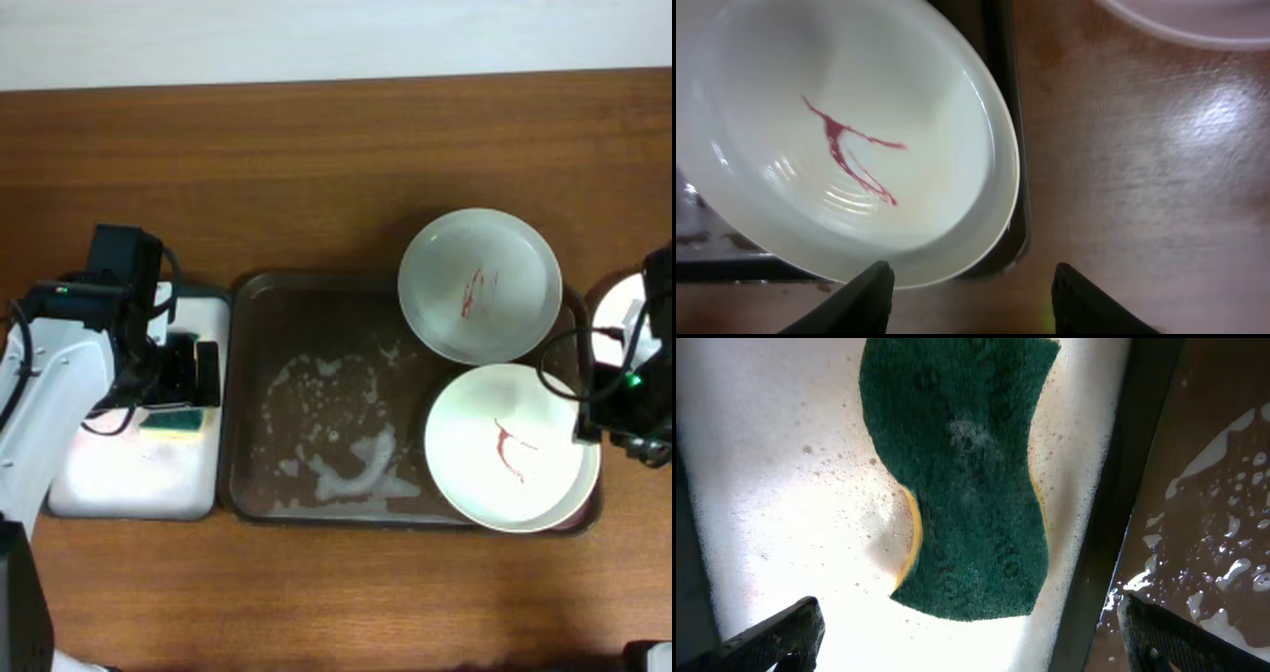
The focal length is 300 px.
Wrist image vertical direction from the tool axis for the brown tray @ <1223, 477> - Up.
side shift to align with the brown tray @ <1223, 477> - Right: 12.9 cm.
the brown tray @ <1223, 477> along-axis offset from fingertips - 7.4 cm.
